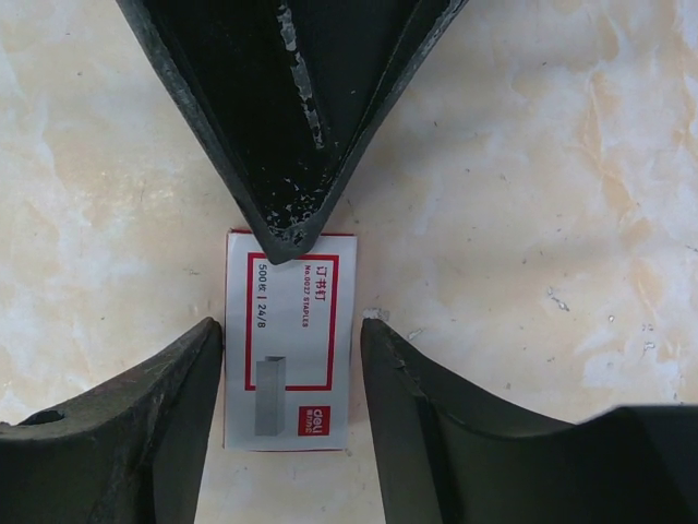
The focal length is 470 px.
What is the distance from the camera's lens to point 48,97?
130 mm

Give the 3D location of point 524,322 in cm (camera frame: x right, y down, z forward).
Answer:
(6.0, 2.1, 16.8)

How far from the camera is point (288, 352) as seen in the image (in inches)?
5.78

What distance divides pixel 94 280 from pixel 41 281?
1.6 centimetres

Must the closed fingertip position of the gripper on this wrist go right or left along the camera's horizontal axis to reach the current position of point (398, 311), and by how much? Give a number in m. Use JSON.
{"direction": "right", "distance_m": 0.034}

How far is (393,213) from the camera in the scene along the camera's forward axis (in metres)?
0.15

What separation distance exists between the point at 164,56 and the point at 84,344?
105mm

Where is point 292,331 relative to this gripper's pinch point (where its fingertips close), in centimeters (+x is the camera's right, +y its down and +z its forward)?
(0.0, 0.0, -0.2)

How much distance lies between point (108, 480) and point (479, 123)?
0.14m

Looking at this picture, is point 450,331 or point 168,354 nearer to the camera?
point 168,354

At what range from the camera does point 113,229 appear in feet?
0.46

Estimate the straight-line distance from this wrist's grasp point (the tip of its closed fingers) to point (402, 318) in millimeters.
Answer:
38

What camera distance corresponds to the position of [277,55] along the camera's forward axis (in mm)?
86

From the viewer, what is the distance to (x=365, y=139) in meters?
0.11

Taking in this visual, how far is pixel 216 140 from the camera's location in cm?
9.0

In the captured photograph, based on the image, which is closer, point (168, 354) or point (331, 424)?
point (168, 354)

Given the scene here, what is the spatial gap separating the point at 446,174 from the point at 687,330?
0.11 m

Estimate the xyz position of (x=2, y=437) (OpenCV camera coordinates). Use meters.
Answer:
(-0.030, 0.015, 0.038)

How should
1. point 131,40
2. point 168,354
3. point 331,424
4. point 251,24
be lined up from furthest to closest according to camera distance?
point 331,424
point 131,40
point 168,354
point 251,24

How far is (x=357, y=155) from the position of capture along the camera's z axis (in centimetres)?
10.9

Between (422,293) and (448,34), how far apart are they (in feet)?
0.27

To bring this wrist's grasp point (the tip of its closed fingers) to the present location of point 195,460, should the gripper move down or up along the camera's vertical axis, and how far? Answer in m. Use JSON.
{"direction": "down", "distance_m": 0.026}

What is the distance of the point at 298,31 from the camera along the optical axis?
3.33 inches

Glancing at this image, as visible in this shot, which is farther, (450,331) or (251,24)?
(450,331)

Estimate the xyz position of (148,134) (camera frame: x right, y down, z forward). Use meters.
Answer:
(-0.060, -0.038, 0.137)

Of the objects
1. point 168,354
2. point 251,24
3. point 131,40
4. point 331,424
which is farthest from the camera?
point 331,424
